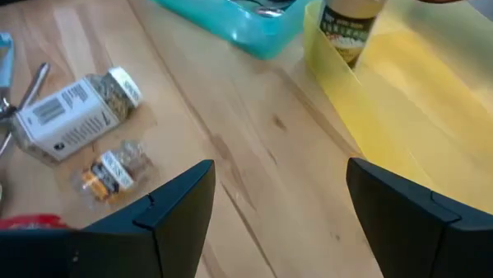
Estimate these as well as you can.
TCP to the spice jar near (350, 18), side/vertical/depth components? -> 7.1 centimeters right, 6.3 centimeters up, 17.3 centimeters forward
